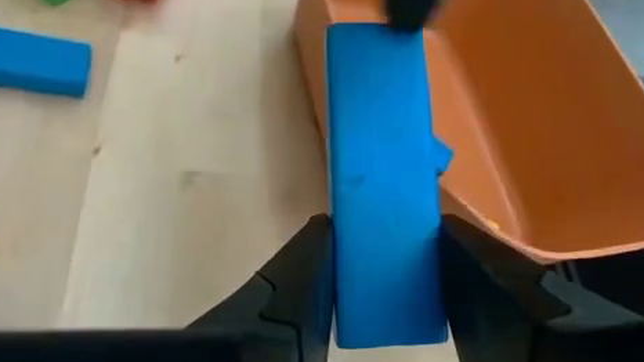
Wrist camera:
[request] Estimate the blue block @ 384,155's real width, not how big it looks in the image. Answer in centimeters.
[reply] 2.4 centimetres
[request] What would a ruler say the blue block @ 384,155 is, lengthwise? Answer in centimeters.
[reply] 7.3 centimetres
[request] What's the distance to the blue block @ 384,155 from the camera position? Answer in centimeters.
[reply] 10.4 centimetres
